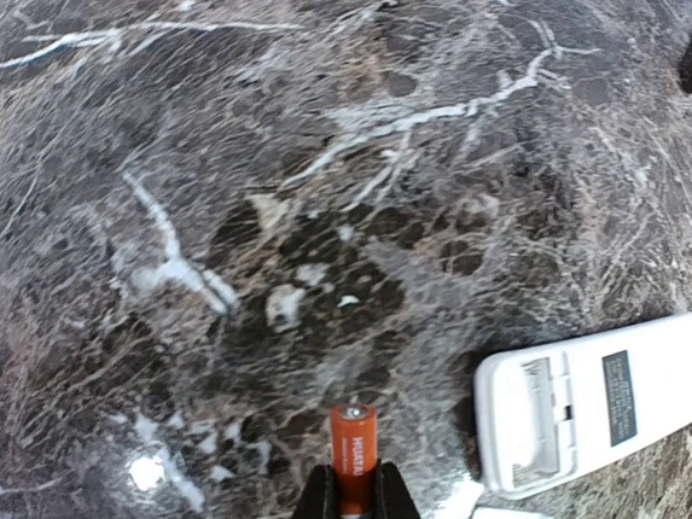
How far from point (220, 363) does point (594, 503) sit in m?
0.17

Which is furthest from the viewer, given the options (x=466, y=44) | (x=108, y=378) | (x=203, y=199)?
(x=466, y=44)

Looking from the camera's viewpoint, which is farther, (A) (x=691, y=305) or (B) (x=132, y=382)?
(A) (x=691, y=305)

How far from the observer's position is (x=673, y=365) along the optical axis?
0.14 m

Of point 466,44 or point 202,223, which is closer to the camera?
point 202,223

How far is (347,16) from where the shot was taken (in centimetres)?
18.5

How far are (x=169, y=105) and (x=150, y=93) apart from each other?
1.3 centimetres

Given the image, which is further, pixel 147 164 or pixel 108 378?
pixel 147 164

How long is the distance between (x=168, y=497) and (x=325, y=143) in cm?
14.7

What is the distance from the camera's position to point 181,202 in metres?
0.15

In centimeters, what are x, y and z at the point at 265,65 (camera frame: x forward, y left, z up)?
(16.9, 3.6, 8.6)

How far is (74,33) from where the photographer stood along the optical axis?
0.16 meters

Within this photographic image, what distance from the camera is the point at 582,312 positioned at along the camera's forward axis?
161mm

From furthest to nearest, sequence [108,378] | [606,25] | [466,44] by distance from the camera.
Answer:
[606,25] > [466,44] > [108,378]

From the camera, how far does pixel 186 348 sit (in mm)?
134

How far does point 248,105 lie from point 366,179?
0.06 metres

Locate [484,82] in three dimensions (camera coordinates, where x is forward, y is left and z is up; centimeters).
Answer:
(18.6, -6.9, 8.8)

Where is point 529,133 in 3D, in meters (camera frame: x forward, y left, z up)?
(0.182, -0.089, 0.061)

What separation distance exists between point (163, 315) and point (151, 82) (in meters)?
0.10

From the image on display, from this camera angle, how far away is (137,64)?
0.16 meters

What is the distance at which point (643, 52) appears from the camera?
22.9 centimetres

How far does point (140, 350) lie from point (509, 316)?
0.455 ft

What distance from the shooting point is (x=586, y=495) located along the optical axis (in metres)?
0.14
